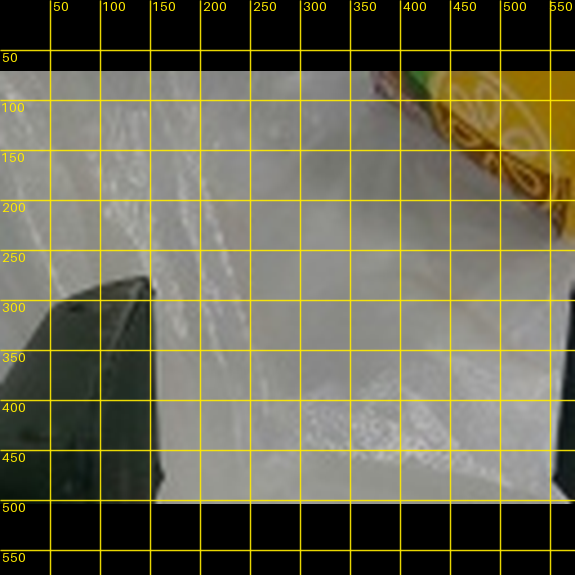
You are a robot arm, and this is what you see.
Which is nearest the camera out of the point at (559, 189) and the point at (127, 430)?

Going with the point at (127, 430).

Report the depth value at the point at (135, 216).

Estimated at 221 millimeters.

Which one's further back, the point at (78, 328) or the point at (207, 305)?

The point at (207, 305) is further.

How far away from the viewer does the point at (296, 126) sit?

Its depth is about 228 millimeters.

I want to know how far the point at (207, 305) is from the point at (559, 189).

approx 74 millimeters

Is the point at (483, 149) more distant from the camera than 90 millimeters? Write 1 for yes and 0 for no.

1

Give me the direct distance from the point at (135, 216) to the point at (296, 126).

Around 43 millimeters, point to point.

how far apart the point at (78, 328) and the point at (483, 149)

Just about 127 millimeters.

